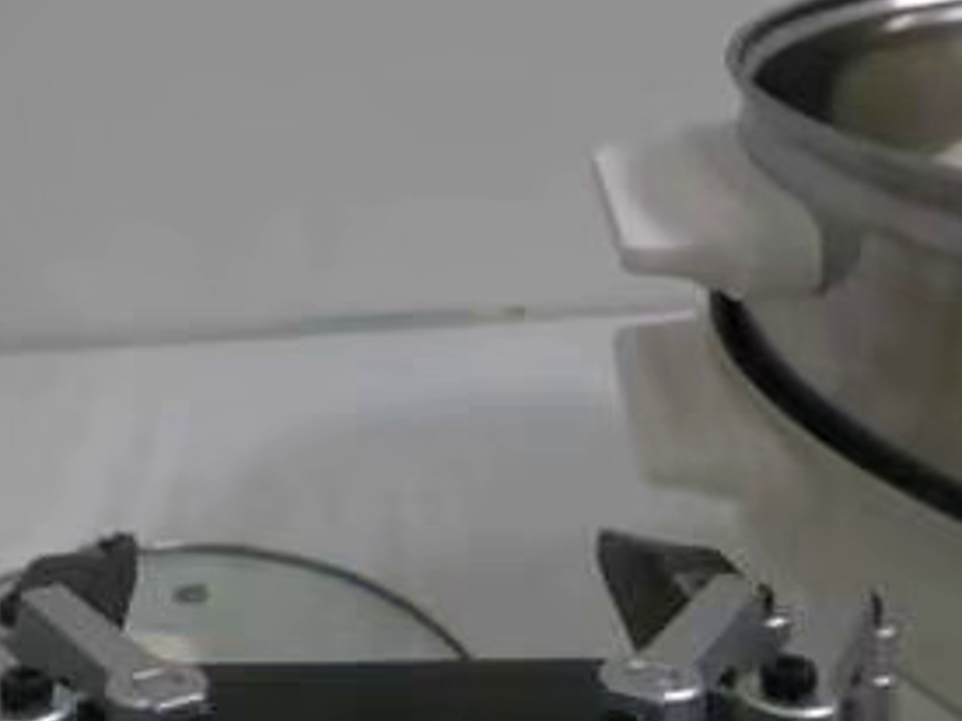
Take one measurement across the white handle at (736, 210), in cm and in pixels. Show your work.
Physical size ≈ 4.9 cm
Endpoints: (606, 210), (809, 210)
Size in pixels = 809 - 606 = 203 px
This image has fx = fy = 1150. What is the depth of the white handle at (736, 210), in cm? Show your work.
Depth = focal length * physical size / size in pixels = 1150 * 4.9 / 203 = 27.8 cm
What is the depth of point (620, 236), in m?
0.284
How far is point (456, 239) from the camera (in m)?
0.676
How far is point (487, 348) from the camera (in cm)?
65.7
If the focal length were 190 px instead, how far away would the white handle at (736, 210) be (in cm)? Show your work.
Depth = focal length * physical size / size in pixels = 190 * 4.9 / 203 = 4.6 cm
